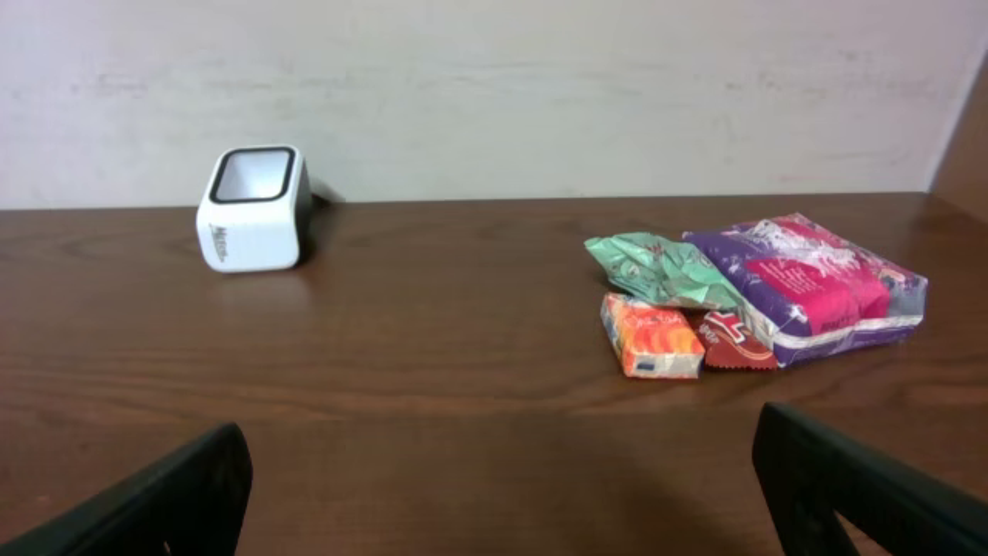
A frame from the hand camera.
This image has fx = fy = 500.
Q1. What's the left-right separation from the fingertips to the larger purple packet near (831, 301)?
a: left: 227 mm
b: right: 227 mm
A1. b: right: 227 mm

Q2. fingertips to the green packet near (659, 269), forward component along the gripper's axis only?
a: 270 mm
b: 72 mm
c: 139 mm
d: 521 mm
A2. a: 270 mm

Q3. Determine the axial distance between the fingertips and the small orange packet near (656, 345).
a: 546 mm
b: 216 mm
c: 343 mm
A3. b: 216 mm

Q4. To center the gripper on the green packet near (659, 269), go left or right?
a: right
b: left
A4. a: right

Q5. If we only count the gripper's forward direction, how far is the larger purple packet near (831, 301) from the fingertips?
a: 1067 mm
b: 635 mm
c: 378 mm
d: 225 mm
A5. d: 225 mm

Q6. Operator question: is the small orange packet near (656, 345) to the gripper's left in this view?
a: No
b: Yes
A6. a: No

